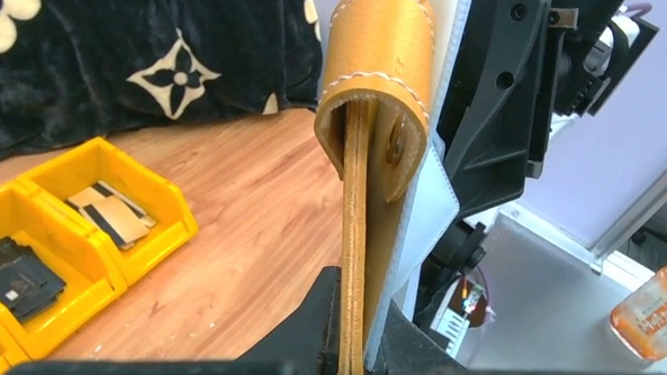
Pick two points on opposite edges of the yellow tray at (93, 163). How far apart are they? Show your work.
True size ~ 19.6 cm
Edge pixels: (64, 154), (170, 253)
Apparent size = sqrt((170 - 64)**2 + (253 - 154)**2) = 145 px
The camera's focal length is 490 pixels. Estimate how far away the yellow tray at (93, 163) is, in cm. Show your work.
Distance = focal length * true size / apparent size = 490 * 19.6 / 145 = 66.2 cm
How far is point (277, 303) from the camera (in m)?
0.626
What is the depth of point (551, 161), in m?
0.888
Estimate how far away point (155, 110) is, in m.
0.762
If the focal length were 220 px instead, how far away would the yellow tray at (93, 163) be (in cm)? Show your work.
Distance = focal length * true size / apparent size = 220 * 19.6 / 145 = 29.7 cm
